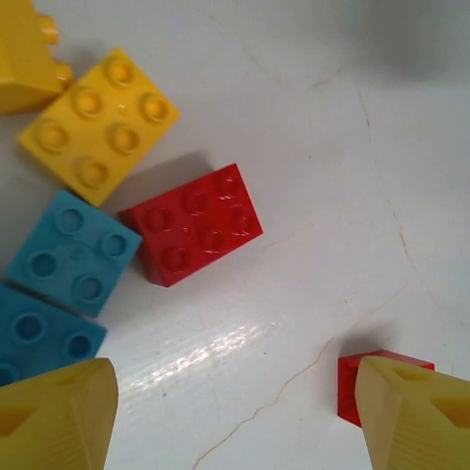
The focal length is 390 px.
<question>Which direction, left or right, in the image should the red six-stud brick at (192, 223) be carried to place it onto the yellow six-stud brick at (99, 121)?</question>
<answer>left</answer>
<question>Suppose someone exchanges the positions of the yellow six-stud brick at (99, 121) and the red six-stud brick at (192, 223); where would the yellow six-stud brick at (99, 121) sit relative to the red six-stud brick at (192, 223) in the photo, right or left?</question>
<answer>right</answer>
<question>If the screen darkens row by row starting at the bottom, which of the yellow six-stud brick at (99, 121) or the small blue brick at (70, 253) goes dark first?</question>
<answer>the small blue brick</answer>
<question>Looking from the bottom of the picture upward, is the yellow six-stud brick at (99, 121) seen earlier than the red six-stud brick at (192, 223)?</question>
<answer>no</answer>
